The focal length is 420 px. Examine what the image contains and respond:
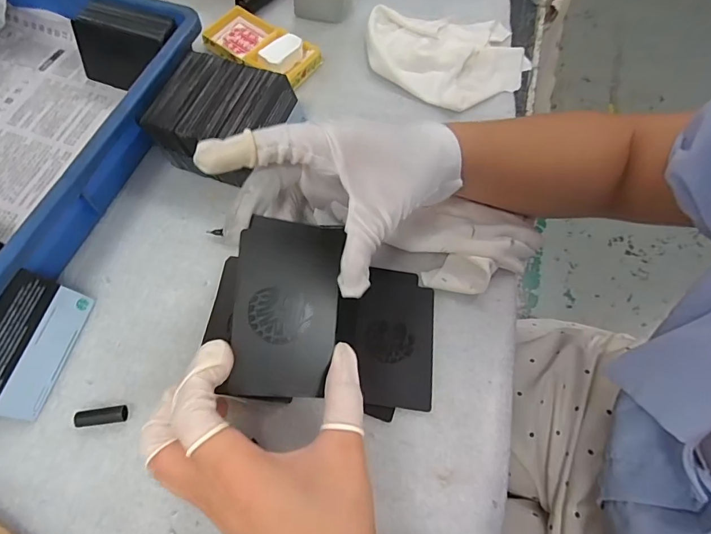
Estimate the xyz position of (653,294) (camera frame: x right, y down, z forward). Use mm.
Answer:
(751, 66, 1169)

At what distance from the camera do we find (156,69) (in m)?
0.318

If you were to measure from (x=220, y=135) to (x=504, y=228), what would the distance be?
0.739 ft

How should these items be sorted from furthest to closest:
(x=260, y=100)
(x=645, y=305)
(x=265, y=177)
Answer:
1. (x=645, y=305)
2. (x=260, y=100)
3. (x=265, y=177)

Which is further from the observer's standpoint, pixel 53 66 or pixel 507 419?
pixel 53 66

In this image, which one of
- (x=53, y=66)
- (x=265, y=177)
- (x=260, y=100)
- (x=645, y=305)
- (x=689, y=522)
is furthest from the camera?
(x=645, y=305)

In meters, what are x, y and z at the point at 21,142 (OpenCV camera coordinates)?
(-0.291, -0.108, 0.338)

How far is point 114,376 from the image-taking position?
0.277 metres

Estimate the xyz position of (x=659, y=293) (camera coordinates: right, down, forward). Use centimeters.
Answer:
(77.0, 6.4, 117.4)

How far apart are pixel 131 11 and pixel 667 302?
132.7 centimetres

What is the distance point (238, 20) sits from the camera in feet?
1.349

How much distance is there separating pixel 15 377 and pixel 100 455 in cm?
7.3

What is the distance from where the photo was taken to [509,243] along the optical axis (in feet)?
1.056

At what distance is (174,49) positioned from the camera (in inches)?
12.78

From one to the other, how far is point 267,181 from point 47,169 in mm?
239

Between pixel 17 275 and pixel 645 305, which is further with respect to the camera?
pixel 645 305

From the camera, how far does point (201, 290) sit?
0.999ft

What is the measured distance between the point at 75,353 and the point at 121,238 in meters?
0.091

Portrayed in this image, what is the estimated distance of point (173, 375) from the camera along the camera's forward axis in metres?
0.278

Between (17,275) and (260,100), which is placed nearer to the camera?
(17,275)

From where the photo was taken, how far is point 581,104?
4.848ft

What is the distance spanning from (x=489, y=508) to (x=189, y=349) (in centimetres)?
21.3

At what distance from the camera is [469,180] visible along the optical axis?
0.983 ft
